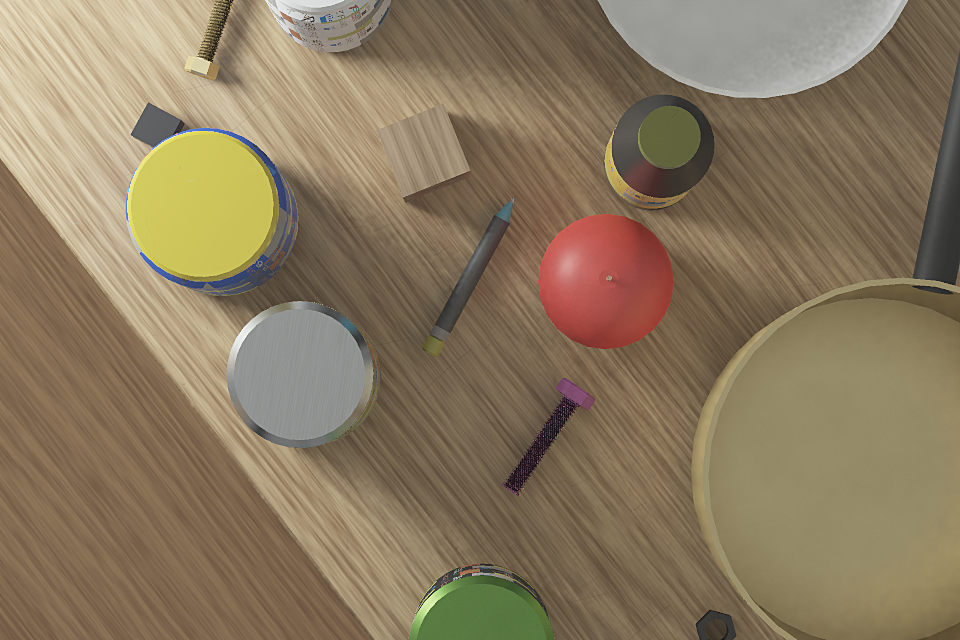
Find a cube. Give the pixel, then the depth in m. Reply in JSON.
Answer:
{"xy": [156, 126], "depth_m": 1.479}

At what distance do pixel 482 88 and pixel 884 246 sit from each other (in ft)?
0.770

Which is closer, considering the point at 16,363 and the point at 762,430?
the point at 762,430

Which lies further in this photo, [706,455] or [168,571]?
[168,571]

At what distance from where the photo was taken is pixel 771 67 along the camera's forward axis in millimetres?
1479

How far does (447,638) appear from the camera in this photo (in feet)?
4.530

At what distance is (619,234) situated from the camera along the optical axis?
143.8 centimetres

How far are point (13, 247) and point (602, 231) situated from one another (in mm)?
935

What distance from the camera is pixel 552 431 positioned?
148.1cm

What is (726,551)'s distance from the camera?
1488 millimetres

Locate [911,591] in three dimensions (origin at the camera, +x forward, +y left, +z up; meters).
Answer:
(1.487, -0.233, -0.147)

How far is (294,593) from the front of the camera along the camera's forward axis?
2.252 meters

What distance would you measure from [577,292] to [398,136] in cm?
12.8

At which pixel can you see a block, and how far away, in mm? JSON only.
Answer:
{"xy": [424, 153], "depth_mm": 1460}

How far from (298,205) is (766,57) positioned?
26.5 cm

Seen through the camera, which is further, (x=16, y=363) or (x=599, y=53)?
(x=16, y=363)

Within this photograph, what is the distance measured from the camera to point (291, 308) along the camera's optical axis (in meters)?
1.386

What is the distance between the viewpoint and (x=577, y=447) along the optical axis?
149.4cm

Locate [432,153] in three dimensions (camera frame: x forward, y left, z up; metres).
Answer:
(1.460, 0.025, 0.088)
